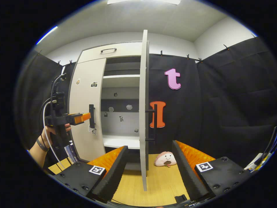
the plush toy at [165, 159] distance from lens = 28 inches.
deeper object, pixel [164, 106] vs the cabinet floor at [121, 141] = Pixel [164, 106].
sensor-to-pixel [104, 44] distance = 22 inches.
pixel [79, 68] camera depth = 22 inches.
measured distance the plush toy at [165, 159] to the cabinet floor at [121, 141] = 19 inches.
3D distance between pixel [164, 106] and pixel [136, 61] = 25 inches.
